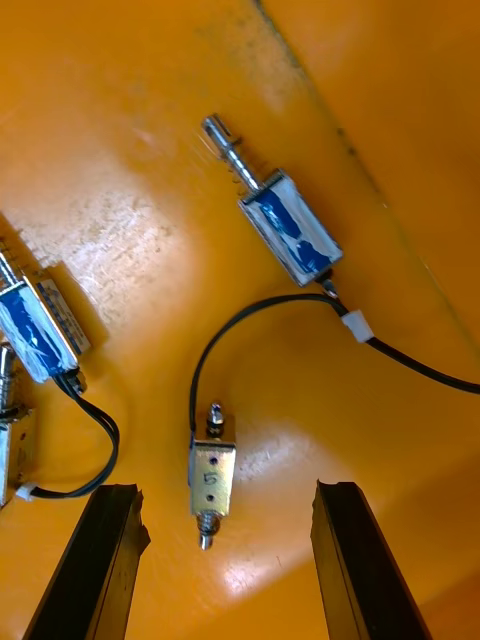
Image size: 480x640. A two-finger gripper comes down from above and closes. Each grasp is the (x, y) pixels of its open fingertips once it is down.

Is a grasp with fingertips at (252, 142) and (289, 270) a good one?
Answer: No

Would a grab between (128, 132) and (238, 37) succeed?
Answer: No

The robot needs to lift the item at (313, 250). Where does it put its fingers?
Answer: [[220, 249], [326, 167]]

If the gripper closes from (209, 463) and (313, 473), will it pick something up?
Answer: No

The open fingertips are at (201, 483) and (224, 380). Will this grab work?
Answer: No

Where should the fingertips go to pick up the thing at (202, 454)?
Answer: [[158, 471], [260, 475]]

